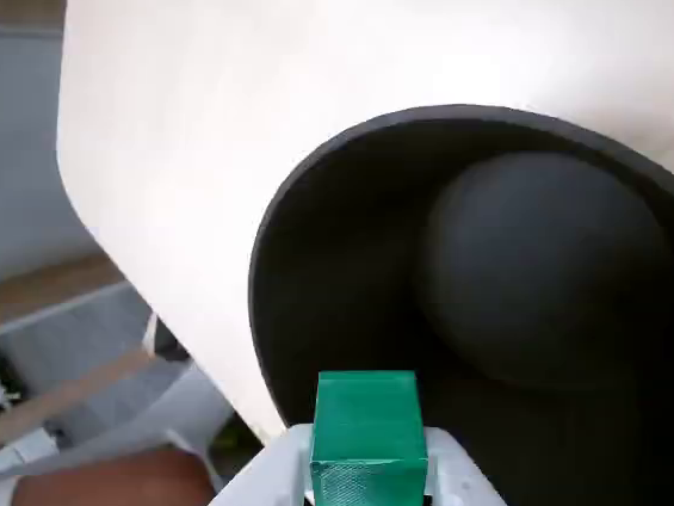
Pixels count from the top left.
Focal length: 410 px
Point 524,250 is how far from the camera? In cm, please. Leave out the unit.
17.7
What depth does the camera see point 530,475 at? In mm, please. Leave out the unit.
160
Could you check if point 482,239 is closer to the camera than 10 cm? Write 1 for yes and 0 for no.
0
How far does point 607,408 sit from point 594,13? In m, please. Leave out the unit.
0.142
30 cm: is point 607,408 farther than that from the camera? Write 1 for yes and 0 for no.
0
